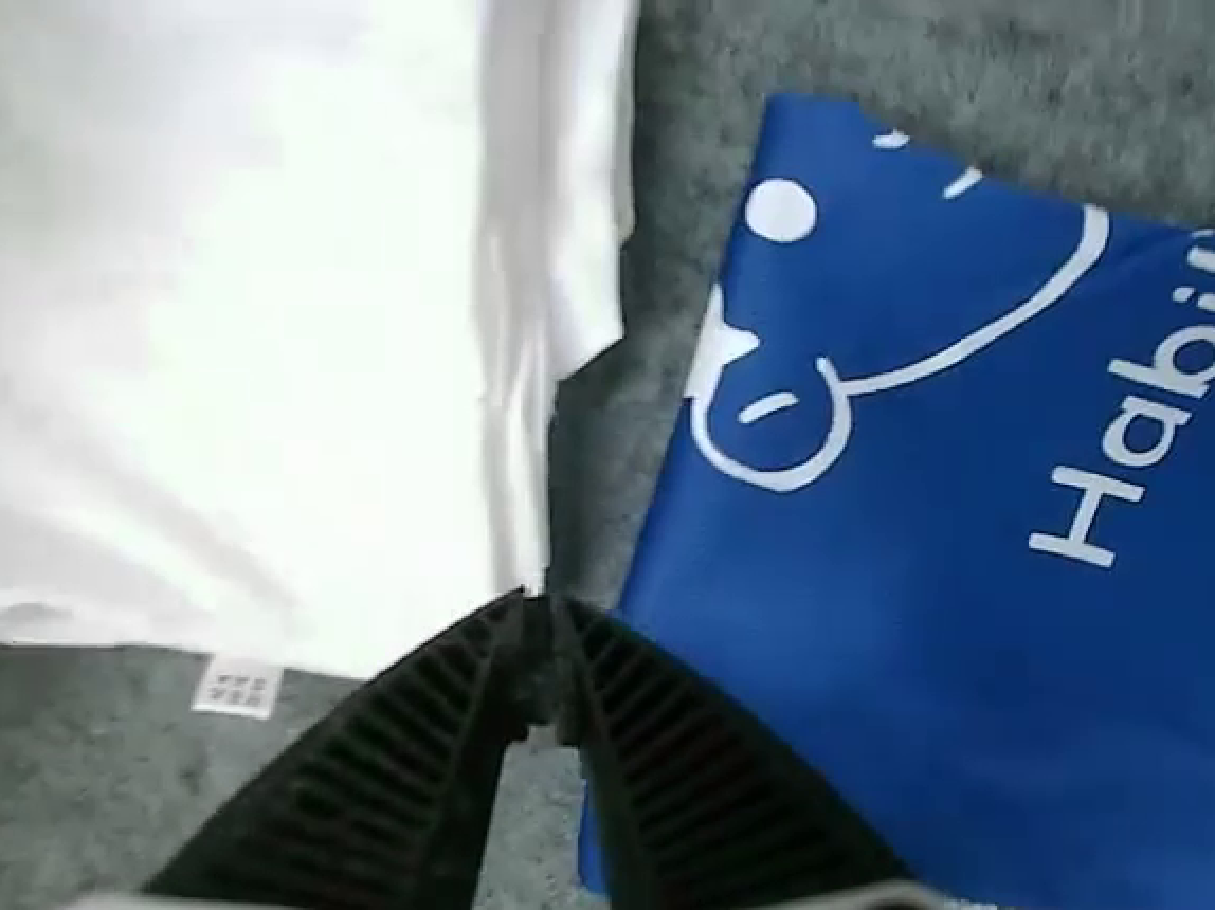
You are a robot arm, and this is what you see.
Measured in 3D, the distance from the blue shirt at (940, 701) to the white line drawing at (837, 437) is 60 mm.
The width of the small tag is 17 mm.
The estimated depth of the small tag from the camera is 204 mm.
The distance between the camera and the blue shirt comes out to 192 mm.
